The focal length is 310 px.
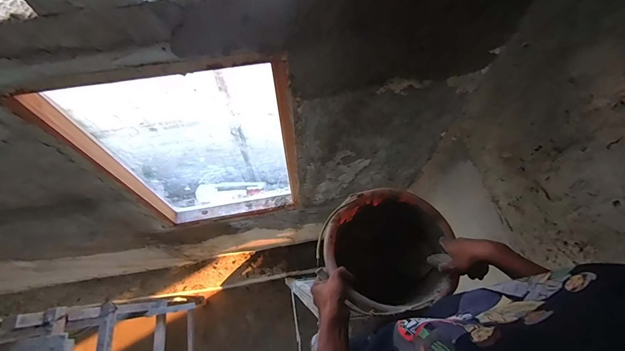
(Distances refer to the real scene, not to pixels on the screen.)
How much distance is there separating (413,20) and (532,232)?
699 millimetres

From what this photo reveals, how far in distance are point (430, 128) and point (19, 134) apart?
1445mm

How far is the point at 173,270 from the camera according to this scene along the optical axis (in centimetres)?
246.2

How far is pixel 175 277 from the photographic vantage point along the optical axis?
8.013 feet

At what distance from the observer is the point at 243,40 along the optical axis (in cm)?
79.8

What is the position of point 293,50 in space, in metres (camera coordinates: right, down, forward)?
(-0.051, -0.339, 0.841)

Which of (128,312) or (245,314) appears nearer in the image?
(128,312)

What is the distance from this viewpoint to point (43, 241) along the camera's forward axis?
1666 millimetres

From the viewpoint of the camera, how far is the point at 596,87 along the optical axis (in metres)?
0.68

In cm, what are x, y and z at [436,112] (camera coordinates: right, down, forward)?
(49.1, -24.8, 122.2)

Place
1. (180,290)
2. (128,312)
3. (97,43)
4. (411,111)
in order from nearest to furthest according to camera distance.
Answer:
1. (97,43)
2. (411,111)
3. (128,312)
4. (180,290)

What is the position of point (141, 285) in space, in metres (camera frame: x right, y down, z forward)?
(-1.286, 0.827, 2.347)

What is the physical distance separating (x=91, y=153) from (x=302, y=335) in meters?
1.26

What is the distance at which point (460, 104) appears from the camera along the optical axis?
1.15 m

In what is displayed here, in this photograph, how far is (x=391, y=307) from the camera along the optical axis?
0.60 metres

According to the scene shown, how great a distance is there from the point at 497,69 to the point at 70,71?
3.951 ft

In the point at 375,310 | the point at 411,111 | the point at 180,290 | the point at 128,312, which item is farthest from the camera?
the point at 180,290

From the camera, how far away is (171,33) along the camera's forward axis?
0.73 meters

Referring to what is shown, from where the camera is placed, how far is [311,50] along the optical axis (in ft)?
2.78

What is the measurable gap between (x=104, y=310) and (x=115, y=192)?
0.50 metres

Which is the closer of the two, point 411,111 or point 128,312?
point 411,111

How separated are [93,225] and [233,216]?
69.5 centimetres

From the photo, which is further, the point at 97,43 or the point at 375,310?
the point at 97,43
